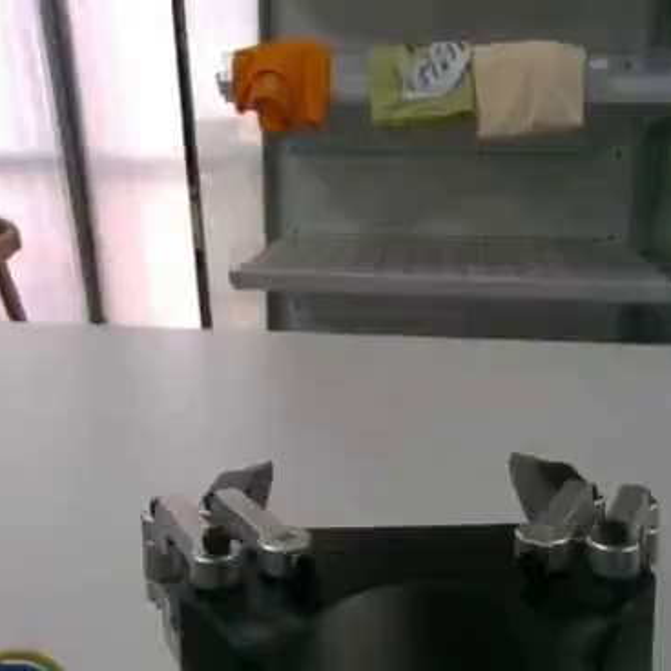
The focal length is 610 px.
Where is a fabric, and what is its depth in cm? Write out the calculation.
Pixel: (529, 73)
Opposite edges: (476, 90), (584, 90)
Size in pixels = 584 − 476 = 108 px
True size ≈ 18.8 cm
Depth = focal length × true size ÷ size in pixels = 610 × 18.8 ÷ 108 = 106.2 cm
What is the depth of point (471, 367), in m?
0.593
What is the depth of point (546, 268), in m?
1.243
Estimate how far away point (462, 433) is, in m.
0.465
